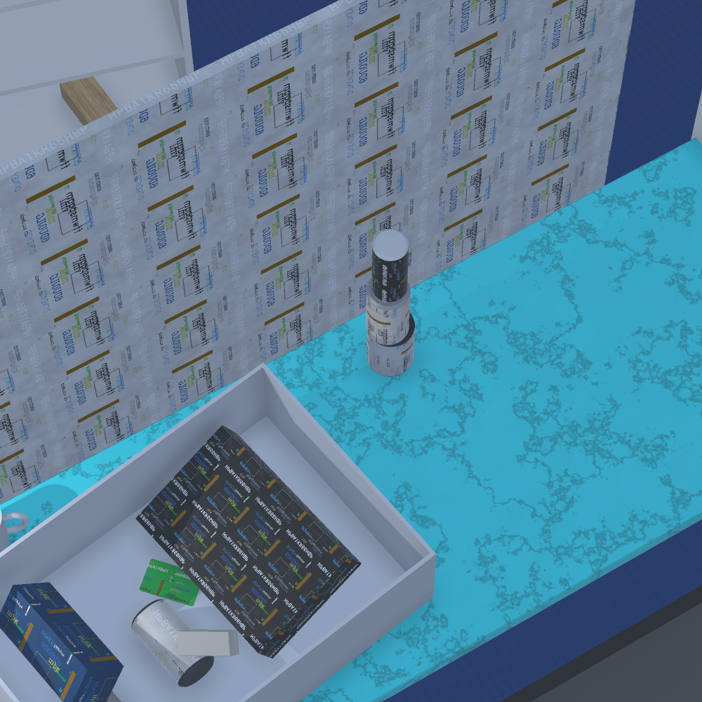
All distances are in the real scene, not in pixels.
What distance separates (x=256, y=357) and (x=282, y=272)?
0.865 feet

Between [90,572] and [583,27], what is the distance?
1.208 m

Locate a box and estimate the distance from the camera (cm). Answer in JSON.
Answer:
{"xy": [248, 542], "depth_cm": 364.7}

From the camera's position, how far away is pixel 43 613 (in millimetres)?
3562

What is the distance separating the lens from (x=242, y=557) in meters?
3.644

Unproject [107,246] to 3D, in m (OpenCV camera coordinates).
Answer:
(-0.374, -0.161, 3.809)

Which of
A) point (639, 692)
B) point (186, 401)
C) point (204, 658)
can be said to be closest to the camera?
point (639, 692)

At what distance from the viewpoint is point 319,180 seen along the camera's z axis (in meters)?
4.005

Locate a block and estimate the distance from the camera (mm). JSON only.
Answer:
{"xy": [208, 642], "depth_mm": 3555}

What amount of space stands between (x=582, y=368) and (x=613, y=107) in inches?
26.41

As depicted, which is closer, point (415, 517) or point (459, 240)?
point (415, 517)

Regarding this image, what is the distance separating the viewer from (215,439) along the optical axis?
3709 millimetres

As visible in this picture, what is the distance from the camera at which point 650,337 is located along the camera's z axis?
3.918 m

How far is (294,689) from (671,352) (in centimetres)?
82.7

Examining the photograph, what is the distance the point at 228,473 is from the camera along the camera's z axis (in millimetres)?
3687

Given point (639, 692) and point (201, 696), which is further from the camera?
point (201, 696)

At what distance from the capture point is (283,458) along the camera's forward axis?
3821 millimetres

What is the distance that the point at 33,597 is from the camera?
3588 millimetres

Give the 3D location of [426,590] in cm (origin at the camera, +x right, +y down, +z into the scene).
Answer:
(11.2, 35.4, 366.9)
